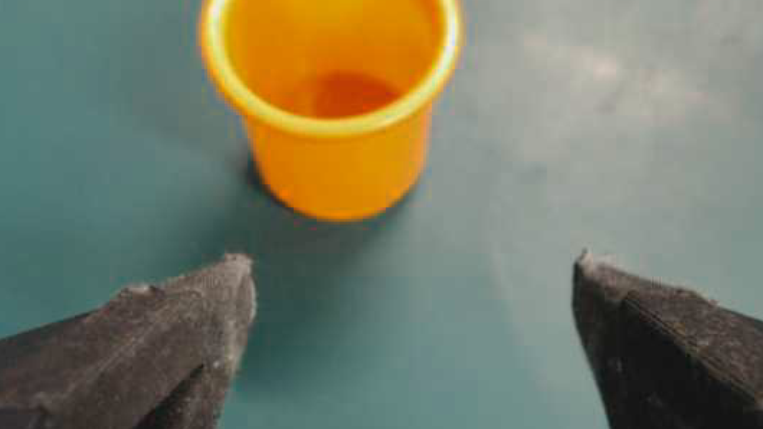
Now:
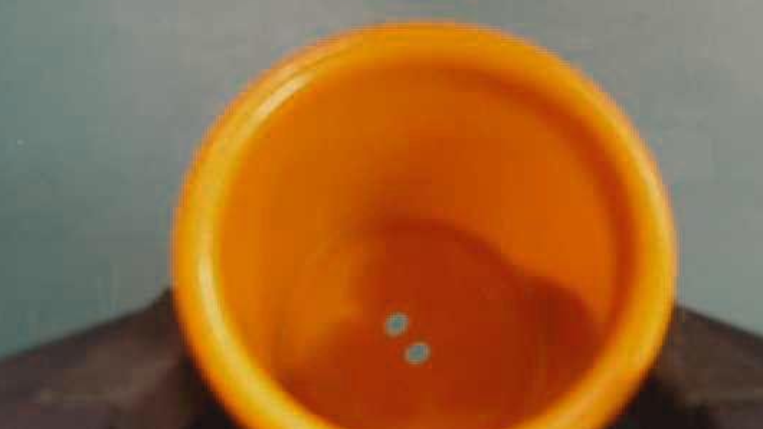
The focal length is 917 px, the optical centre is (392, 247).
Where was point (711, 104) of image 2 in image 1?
out of view
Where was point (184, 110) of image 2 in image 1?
out of view
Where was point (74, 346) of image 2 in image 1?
on the gripper
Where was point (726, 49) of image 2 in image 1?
out of view
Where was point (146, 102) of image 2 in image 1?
out of view
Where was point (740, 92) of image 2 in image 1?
out of view
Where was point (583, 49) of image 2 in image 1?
out of view
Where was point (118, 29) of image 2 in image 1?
out of view
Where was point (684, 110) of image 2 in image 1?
out of view
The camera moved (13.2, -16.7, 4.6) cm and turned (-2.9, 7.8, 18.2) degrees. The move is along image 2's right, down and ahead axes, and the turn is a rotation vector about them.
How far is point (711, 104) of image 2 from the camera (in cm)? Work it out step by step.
In image 1: out of view, so can't triangulate
Depth by eye ~ 28.5 cm
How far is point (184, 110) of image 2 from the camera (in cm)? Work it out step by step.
In image 1: out of view, so can't triangulate
Depth by eye ~ 28.2 cm
